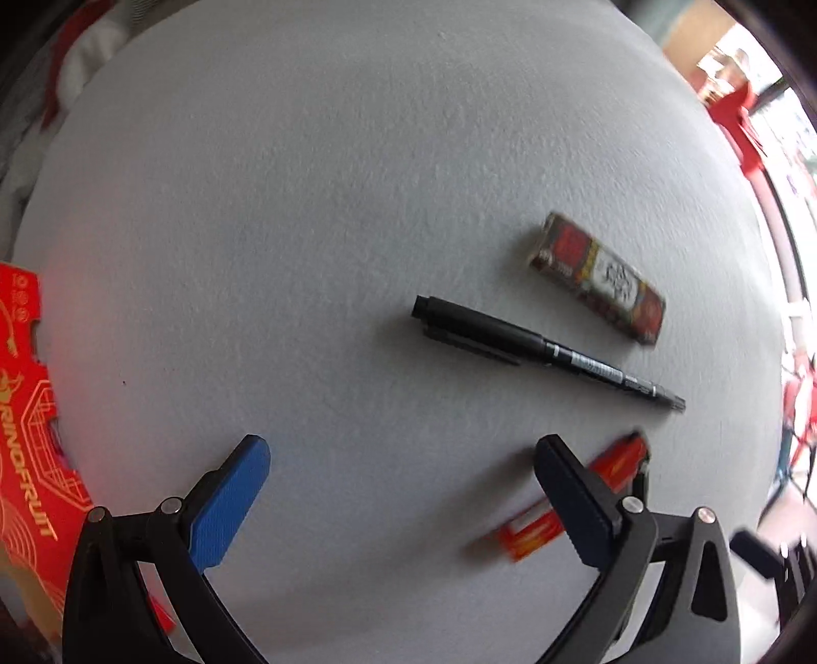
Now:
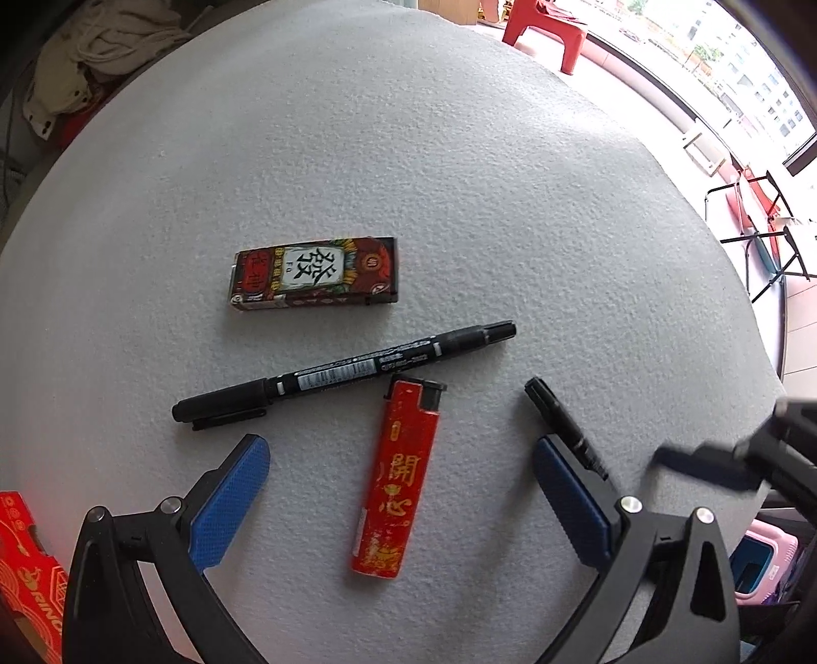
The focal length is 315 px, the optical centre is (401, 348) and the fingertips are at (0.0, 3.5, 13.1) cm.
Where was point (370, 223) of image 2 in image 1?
[645, 269]
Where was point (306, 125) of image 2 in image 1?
[611, 132]
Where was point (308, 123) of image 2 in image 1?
[612, 131]
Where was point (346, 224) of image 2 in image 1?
[630, 256]
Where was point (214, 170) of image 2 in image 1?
[516, 100]
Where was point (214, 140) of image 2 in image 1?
[516, 70]
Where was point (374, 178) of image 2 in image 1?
[652, 229]
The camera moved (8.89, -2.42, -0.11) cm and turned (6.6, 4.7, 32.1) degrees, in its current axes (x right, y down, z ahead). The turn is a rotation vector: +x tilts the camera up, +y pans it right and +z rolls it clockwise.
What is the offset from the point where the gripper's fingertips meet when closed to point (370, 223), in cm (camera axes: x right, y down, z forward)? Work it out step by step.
Match in image 1: (645, 269)
Lens distortion: too large to triangulate
Estimated depth ≈ 13.6 cm
Right of the camera ≈ -1.4 cm
Down from the camera ≈ -5.7 cm
From the fingertips = (right, down, depth) - fingertips = (-1.4, -5.7, 13.6) - (0.0, 3.5, 13.1) = (-1.4, -9.2, 0.5) cm
Between the fingers? no
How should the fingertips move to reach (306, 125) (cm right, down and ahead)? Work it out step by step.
Match in image 1: (611, 132)
Lens distortion: too large to triangulate
Estimated depth ≈ 14.9 cm
Right of the camera ≈ -5.8 cm
Down from the camera ≈ -13.5 cm
From the fingertips = (right, down, depth) - fingertips = (-5.8, -13.5, 14.9) - (0.0, 3.5, 13.1) = (-5.8, -17.0, 1.8) cm
Between the fingers? no
